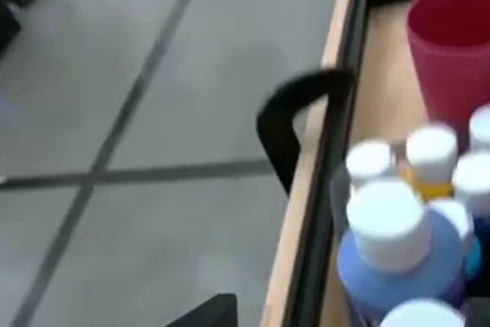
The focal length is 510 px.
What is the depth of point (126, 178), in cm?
190.5
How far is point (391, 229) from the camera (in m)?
0.166
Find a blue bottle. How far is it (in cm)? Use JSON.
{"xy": [400, 260], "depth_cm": 17.2}
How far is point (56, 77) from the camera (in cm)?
255.9
